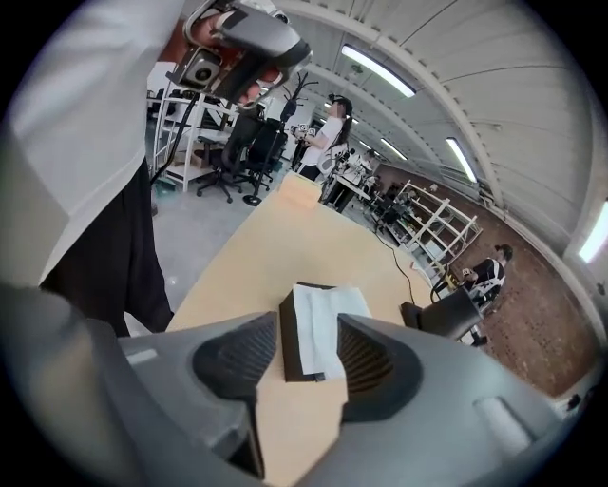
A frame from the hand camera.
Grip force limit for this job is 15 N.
Based on this photo, what's the distance between the point at (253, 230) and the pale sheet at (328, 321)?
0.253 m
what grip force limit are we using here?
15 N
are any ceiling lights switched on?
Yes, several long ceiling lights are on.
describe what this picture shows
A wide-angle gripper view of a light wood-coloured table with a dark box and a pale sheet between the jaws, in a workshop-like room with people, shelving and office chairs in the background.
Please determine whether the pale sheet at (328, 321) is closer to the camera than the point at (252, 195). (Y/N)
Y
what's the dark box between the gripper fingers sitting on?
It's sitting on the light wood-coloured table.
